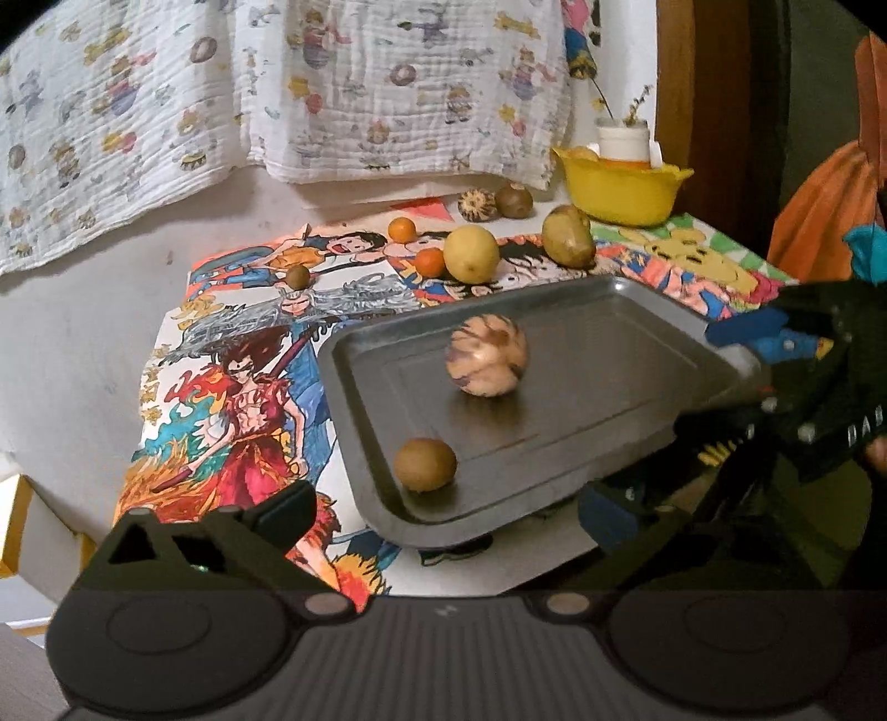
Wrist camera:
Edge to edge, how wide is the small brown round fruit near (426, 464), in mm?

30 mm.

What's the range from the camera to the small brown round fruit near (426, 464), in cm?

18.8 cm.

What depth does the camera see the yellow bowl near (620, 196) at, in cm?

49.6 cm.

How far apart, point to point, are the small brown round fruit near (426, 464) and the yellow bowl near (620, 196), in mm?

498 mm.

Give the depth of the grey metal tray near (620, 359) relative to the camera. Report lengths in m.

0.288 m.

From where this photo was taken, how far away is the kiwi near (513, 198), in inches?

21.5 in.

